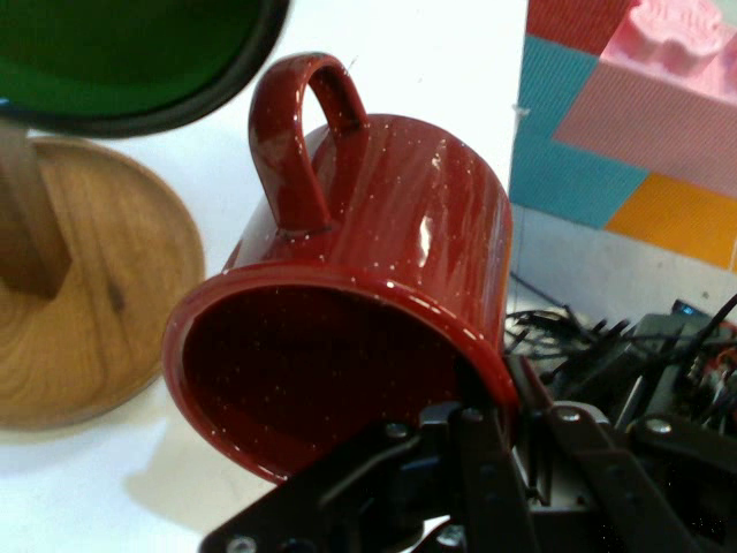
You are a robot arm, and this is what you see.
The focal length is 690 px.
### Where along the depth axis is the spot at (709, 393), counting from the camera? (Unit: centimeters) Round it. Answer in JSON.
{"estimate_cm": 67}

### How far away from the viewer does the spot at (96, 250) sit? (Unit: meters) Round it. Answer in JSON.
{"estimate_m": 0.34}

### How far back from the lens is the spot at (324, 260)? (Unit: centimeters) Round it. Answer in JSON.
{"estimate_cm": 15}

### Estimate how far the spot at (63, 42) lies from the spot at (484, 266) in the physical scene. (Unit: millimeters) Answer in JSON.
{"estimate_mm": 108}

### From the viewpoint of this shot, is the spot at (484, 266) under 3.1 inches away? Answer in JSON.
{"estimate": false}

